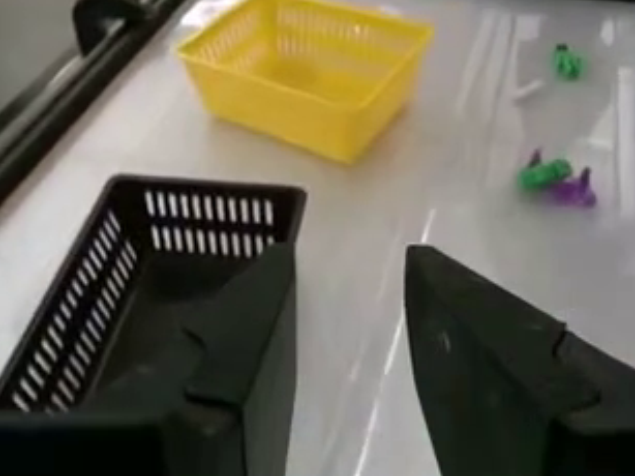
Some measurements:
Question: With respect to the black basket @ [172, 234], is the yellow basket @ [300, 65] on the right or the left as seen in the photo?
Answer: Right

Question: Does the yellow basket @ [300, 65] come in wider than 20 cm?
Answer: No

Question: To reach the yellow basket @ [300, 65] in this image, which way should the black basket @ [172, 234] go vertically?
Answer: Up

